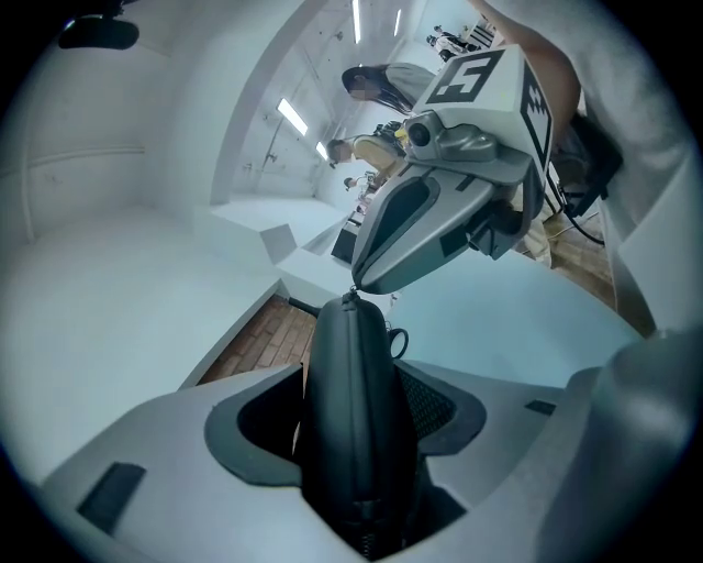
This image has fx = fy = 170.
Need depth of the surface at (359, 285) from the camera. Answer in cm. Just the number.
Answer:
11.1
